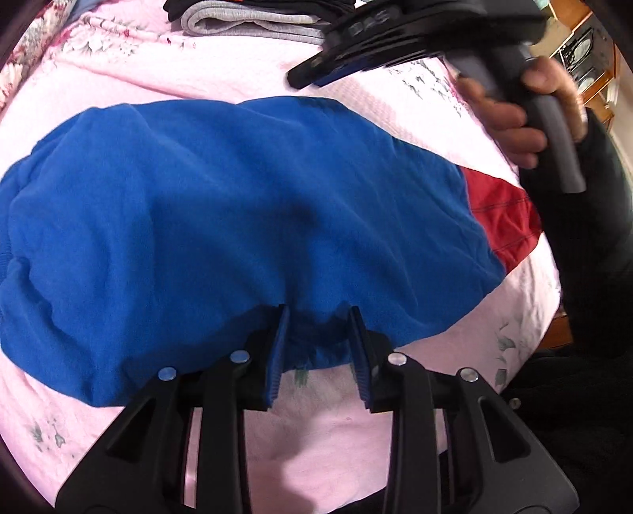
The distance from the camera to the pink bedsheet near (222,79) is 0.18 m.
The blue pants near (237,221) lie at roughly 0.12 m from the camera.
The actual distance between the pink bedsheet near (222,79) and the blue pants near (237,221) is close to 0.17 m.
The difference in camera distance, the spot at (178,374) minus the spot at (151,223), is -0.03 m.
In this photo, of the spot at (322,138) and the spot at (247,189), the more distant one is the spot at (322,138).
